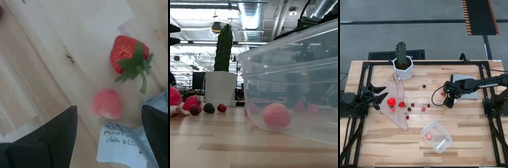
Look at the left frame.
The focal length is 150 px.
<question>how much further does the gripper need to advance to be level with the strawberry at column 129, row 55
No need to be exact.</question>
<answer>Around 22 mm.</answer>
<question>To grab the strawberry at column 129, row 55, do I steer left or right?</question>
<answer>Right.</answer>
